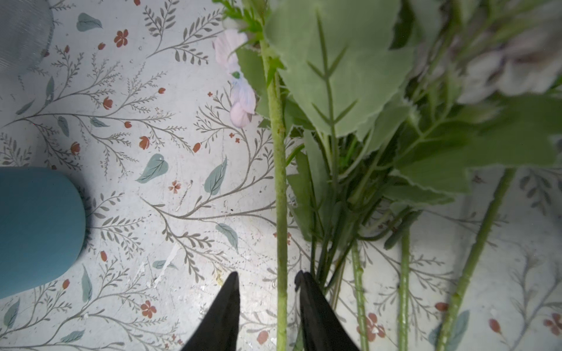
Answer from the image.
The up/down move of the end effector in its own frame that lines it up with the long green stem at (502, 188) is 0.024 meters up.
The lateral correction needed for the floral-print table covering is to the left.
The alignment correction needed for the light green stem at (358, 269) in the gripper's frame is 0.064 meters right and 0.035 meters down.
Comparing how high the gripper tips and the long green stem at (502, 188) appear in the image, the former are lower.
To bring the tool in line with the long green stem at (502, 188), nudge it right.
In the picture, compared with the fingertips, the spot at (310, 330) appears lower.
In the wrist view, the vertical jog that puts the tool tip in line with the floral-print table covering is 0.048 meters up.
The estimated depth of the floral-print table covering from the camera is 0.187 meters.
